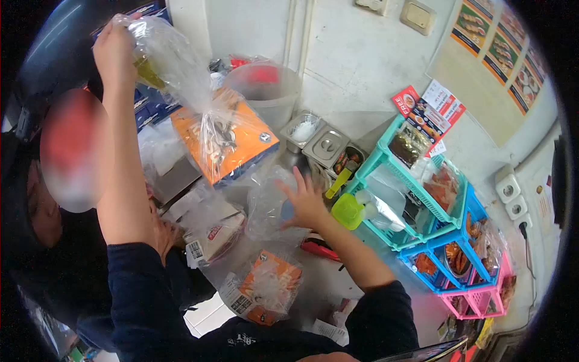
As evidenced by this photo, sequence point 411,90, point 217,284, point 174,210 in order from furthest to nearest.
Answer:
point 174,210 → point 217,284 → point 411,90

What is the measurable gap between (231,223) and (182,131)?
28.7 cm

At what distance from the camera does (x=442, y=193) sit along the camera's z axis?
334 millimetres

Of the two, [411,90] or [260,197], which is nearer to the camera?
[411,90]

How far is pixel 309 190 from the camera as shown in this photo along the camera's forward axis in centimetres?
46.6

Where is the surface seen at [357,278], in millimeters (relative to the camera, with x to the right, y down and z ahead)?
(149, 192, 316)

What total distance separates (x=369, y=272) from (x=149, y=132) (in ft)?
3.01

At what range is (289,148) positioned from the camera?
709 millimetres

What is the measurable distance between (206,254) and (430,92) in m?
0.74

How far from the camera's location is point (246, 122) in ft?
1.26

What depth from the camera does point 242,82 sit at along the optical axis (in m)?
0.68

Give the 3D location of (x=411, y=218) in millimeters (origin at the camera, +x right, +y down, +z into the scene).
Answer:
(404, 112, 477)

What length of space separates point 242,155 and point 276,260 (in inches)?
10.14

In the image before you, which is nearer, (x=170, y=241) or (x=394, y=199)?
(x=170, y=241)

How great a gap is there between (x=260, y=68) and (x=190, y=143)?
48.4cm

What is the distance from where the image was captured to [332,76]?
1.690ft

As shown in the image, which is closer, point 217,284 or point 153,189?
point 217,284

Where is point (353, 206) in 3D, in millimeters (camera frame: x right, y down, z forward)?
(213, 72, 526)

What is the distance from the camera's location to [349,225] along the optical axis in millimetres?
507

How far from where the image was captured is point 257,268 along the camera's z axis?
41.0 centimetres

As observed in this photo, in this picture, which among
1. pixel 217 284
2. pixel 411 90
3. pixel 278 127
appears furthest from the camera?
pixel 278 127

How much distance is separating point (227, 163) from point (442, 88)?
1.741ft

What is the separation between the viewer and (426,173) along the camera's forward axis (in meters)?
0.39
